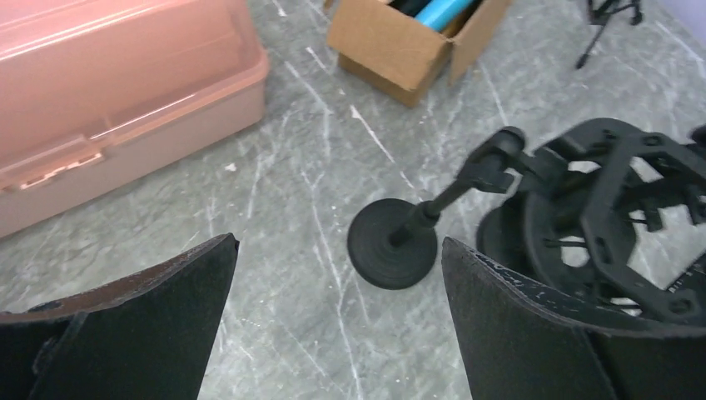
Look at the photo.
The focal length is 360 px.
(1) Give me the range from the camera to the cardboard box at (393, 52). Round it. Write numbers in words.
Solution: Thirty-nine centimetres
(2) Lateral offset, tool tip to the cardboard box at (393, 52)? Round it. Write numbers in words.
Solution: Five centimetres right
